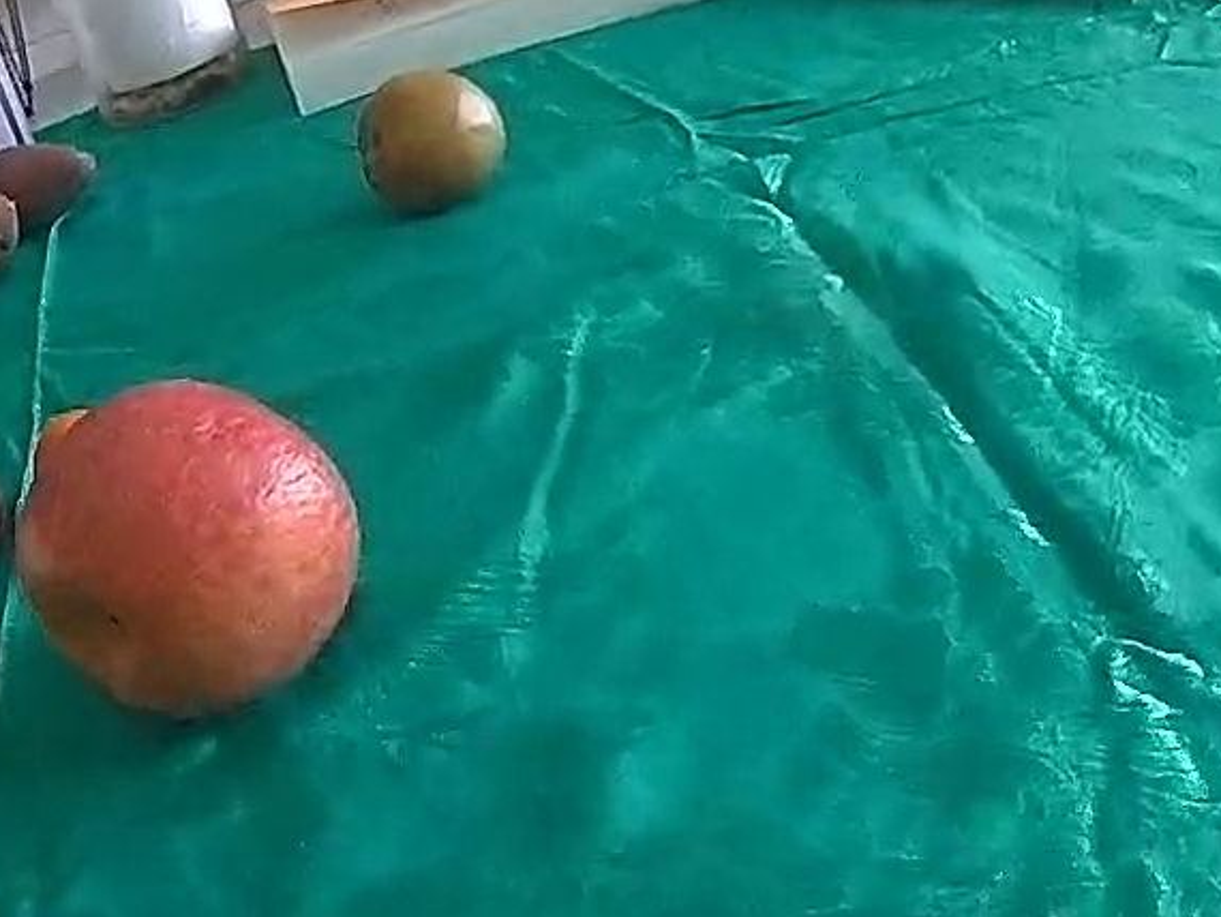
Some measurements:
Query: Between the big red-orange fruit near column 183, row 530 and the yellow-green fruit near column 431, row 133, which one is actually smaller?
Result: the yellow-green fruit
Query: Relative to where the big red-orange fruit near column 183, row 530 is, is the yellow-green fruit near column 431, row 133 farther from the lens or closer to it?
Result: farther
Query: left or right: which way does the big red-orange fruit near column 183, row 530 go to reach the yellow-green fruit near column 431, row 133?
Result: right
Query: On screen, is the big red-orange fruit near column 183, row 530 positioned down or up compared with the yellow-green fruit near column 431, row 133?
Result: down
